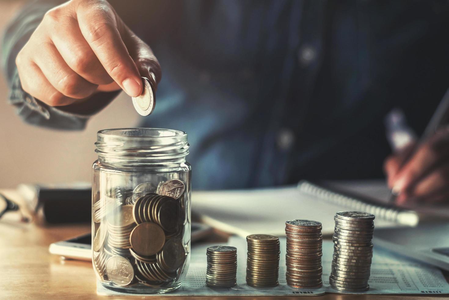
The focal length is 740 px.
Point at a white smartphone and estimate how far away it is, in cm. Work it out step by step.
Location: (85, 244)
Edges: (49, 251), (213, 229)
Apparent span = sqrt((213 - 49)^2 + (251 - 229)^2) = 165 px
Actual span ≈ 11.8 cm
Distance = focal length * actual span / apparent span = 740 * 11.8 / 165 = 52.9 cm
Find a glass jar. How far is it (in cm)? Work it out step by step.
Location: (140, 209)
Edges: (140, 293), (142, 128)
Apparent span = sqrt((142 - 140)^2 + (293 - 128)^2) = 165 px
Actual span ≈ 10.1 cm
Distance = focal length * actual span / apparent span = 740 * 10.1 / 165 = 45.3 cm
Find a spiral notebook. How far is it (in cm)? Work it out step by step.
Location: (296, 206)
Edges: (193, 209), (416, 211)
Apparent span = sqrt((416 - 193)^2 + (211 - 209)^2) = 223 px
Actual span ≈ 20.8 cm
Distance = focal length * actual span / apparent span = 740 * 20.8 / 223 = 69.0 cm
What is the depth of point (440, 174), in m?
0.765
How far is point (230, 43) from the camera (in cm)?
93.9
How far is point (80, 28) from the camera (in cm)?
47.5
